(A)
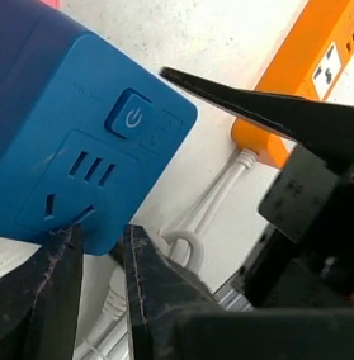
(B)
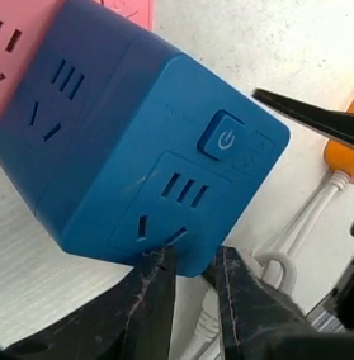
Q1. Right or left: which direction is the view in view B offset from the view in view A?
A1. left

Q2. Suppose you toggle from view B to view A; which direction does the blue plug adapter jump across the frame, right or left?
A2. left

